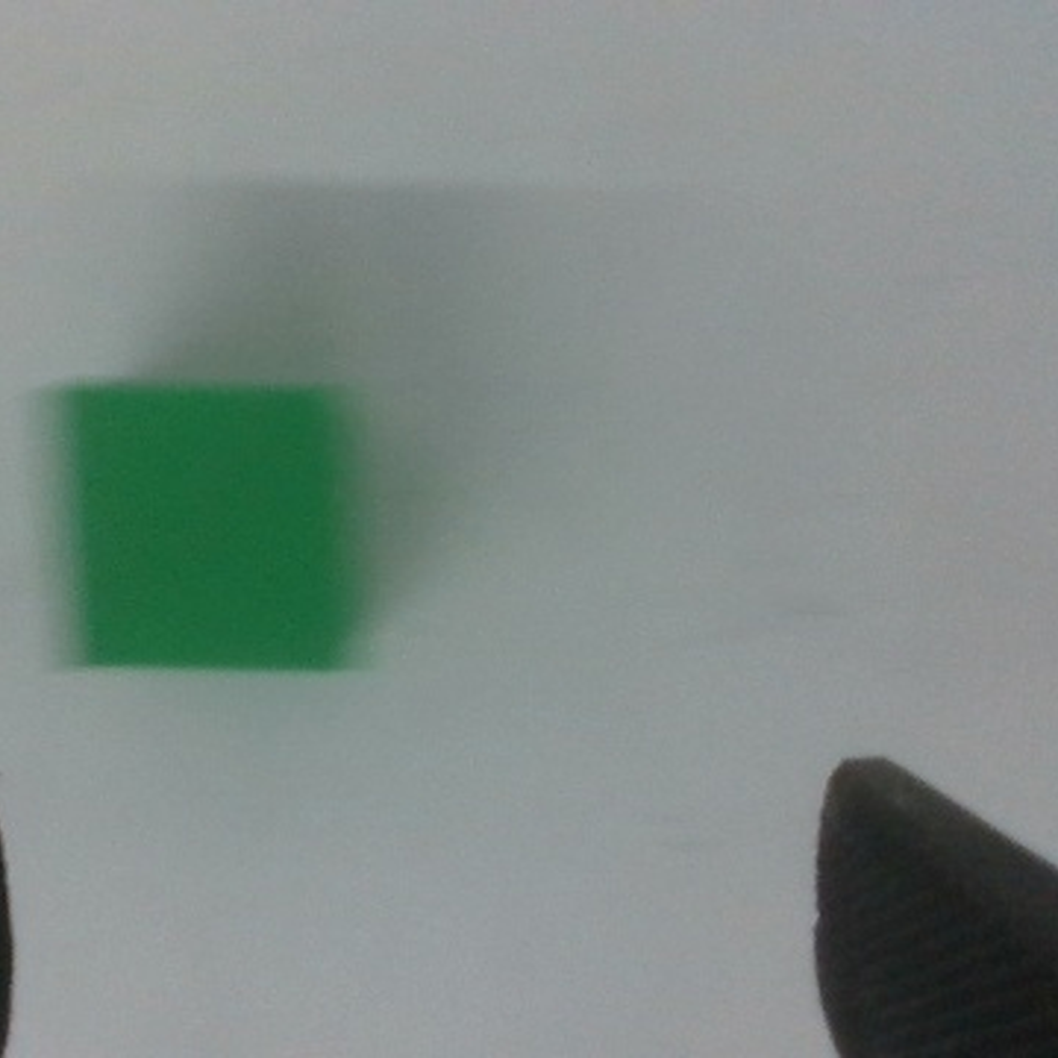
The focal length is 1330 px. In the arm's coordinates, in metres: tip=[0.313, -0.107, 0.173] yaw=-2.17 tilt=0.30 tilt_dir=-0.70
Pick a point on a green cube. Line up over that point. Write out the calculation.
Green cube: pixel (210, 530)
Going straight down, the gripper lands at: (371, 630)
Offset right in the image ≈ -0.028 m
Offset up in the image ≈ 0.025 m
Image right, in the arm's axes = (cos(yaw), sin(yaw)) = (cos(-2.17), sin(-2.17)) = (-0.564, -0.826)
Image up, in the arm's axes = (-sin(yaw), cos(yaw)) = (0.826, -0.564)
Move = offset right × image right + offset up × image up = -0.028 × (-0.564, -0.826) + 0.025 × (0.826, -0.564) = (0.036, 0.009) m
Goal = tip + move = (0.313, -0.107) + (0.036, 0.009) = (0.349, -0.098) m
Distance to move = √(0.036² + 0.009²) = 0.037 m
Lined up to begin with (within 0.02 m)? 0.037 ≥ 0.02, so no
